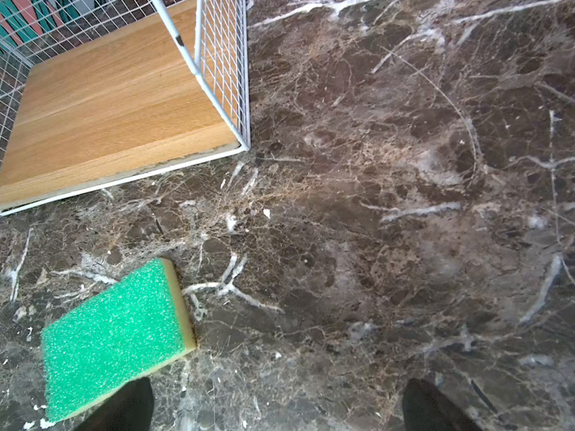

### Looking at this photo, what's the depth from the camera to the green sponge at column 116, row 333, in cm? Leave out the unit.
19.6

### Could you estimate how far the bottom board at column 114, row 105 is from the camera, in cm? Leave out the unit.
29.0

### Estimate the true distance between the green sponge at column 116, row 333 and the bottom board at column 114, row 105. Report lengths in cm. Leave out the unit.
21.7

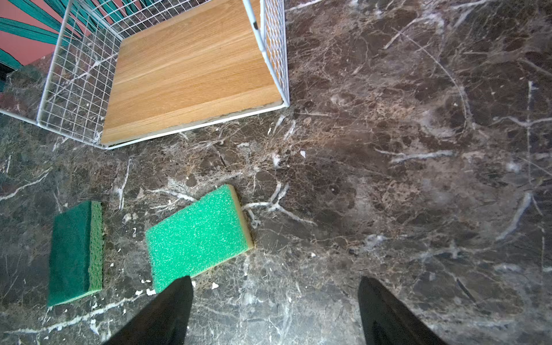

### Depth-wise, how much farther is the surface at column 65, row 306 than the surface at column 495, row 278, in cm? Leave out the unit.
13.0

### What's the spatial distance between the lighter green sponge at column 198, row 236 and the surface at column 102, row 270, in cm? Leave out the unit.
17.5

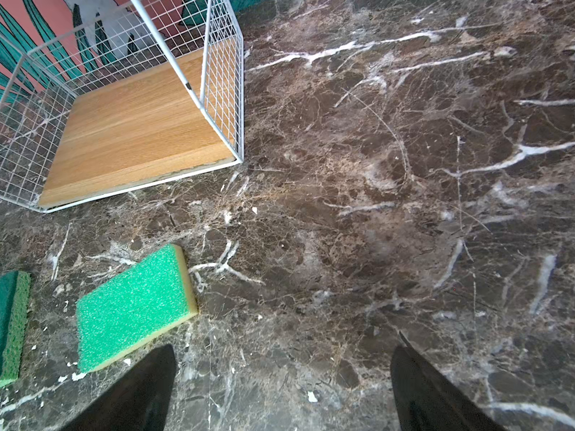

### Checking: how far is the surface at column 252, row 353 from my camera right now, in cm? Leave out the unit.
20.0

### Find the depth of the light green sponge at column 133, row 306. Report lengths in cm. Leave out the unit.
22.3

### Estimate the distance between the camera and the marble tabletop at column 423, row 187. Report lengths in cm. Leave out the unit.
21.4

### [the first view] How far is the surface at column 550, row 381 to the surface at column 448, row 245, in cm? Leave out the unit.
8.0

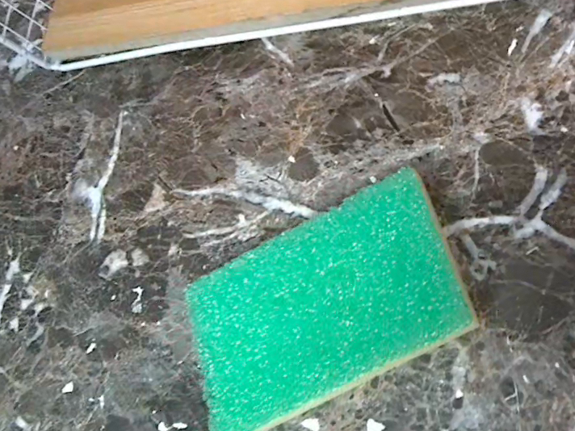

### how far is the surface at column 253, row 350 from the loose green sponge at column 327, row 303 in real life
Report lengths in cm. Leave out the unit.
3.7

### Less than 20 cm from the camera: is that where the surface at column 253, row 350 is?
nope

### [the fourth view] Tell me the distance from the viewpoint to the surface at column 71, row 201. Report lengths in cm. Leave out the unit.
35.2

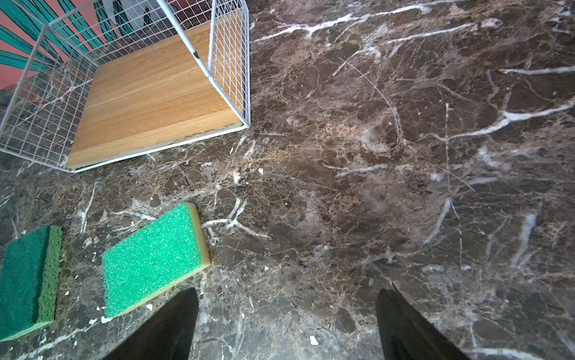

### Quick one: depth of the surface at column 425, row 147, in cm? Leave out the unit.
19.0

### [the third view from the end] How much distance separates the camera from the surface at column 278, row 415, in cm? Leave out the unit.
18.0

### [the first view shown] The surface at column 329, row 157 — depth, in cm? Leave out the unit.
22.2

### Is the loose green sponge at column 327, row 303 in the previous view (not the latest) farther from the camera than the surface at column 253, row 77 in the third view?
nope

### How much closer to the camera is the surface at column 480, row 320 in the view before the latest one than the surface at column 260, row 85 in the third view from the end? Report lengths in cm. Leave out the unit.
9.4

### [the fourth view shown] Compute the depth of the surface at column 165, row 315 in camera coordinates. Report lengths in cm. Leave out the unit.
30.0

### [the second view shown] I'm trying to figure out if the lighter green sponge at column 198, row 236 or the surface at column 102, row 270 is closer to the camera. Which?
lighter green sponge at column 198, row 236

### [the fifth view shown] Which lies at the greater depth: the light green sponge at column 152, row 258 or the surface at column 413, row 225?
light green sponge at column 152, row 258

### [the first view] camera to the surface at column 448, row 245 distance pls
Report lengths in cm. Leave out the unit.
17.9

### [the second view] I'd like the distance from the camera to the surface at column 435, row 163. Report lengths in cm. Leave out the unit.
17.2

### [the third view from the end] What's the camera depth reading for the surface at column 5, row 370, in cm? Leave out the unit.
24.2

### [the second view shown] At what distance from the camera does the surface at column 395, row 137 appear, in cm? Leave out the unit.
18.7

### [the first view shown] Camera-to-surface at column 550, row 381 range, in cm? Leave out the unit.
14.4

